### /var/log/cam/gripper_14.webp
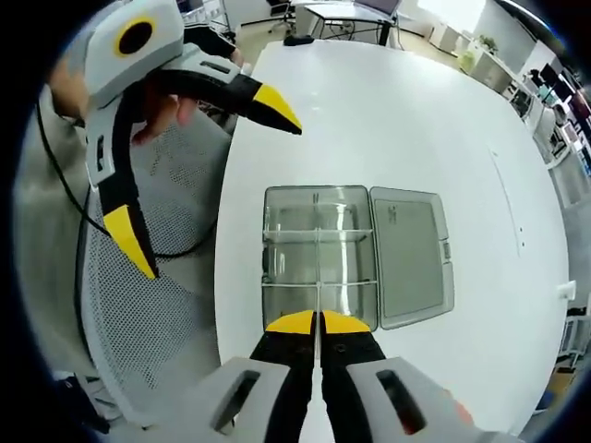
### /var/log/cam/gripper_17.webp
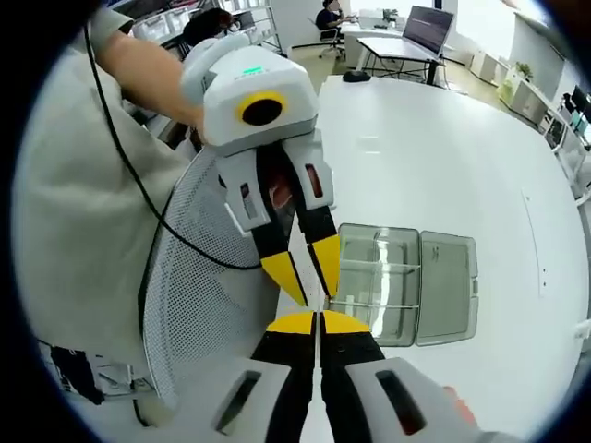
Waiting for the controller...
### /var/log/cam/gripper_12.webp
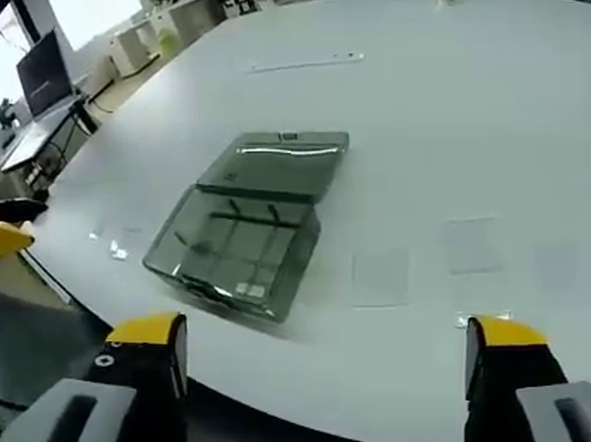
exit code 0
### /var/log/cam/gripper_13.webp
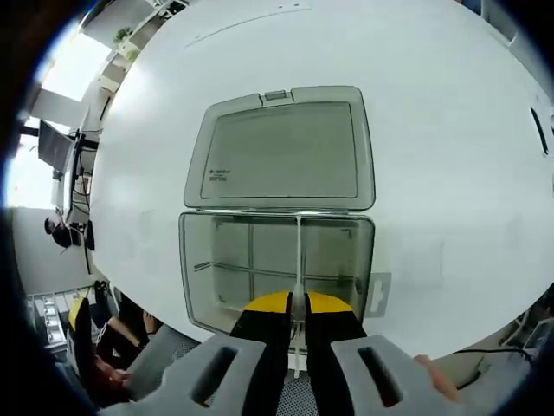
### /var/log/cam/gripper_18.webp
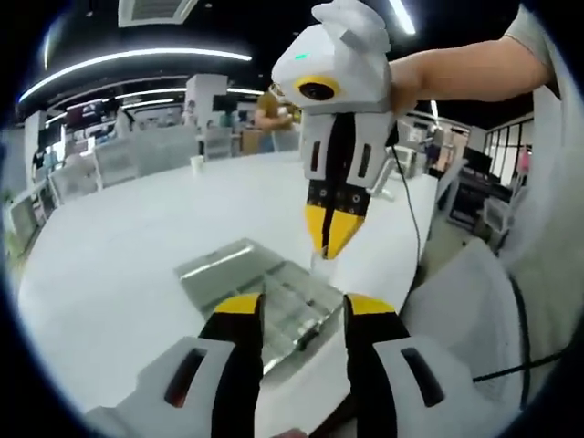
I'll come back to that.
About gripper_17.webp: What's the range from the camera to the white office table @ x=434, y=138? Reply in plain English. The white office table @ x=434, y=138 is at a depth of 37.2 centimetres.
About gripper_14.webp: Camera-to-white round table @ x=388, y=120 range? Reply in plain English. The z-distance from the camera to the white round table @ x=388, y=120 is 30.5 centimetres.
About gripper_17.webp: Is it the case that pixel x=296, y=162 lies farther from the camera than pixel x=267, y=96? Yes
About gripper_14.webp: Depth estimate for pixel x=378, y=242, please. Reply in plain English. From the lens, pixel x=378, y=242 is about 20.3 centimetres away.
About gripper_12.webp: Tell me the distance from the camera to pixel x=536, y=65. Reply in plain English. The depth of pixel x=536, y=65 is 37.9 centimetres.
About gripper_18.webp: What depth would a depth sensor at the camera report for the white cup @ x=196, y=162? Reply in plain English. Measured from the camera, the white cup @ x=196, y=162 is 83.9 centimetres away.
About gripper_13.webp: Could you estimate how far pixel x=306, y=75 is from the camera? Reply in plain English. By my estimate, pixel x=306, y=75 is 17.1 centimetres from the camera.
